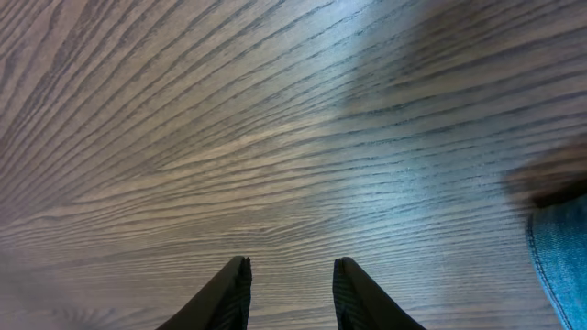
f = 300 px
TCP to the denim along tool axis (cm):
4
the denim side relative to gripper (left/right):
right
